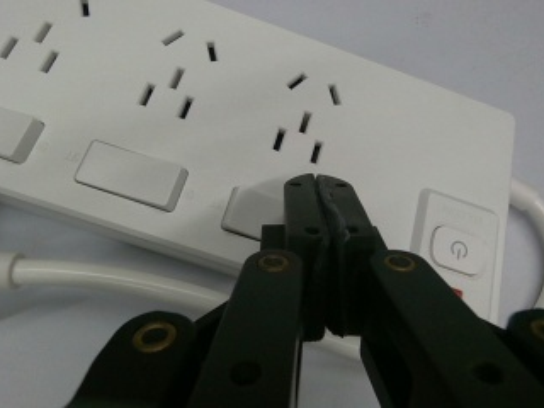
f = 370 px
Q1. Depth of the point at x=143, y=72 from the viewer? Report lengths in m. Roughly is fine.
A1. 0.12 m

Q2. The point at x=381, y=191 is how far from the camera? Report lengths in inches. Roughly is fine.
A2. 5 in

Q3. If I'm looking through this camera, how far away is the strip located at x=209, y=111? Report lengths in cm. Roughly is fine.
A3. 12 cm

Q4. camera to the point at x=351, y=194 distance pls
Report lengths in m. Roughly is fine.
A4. 0.09 m

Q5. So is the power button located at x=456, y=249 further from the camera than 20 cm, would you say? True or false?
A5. false

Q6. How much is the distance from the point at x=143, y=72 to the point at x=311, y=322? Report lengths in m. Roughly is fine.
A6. 0.09 m

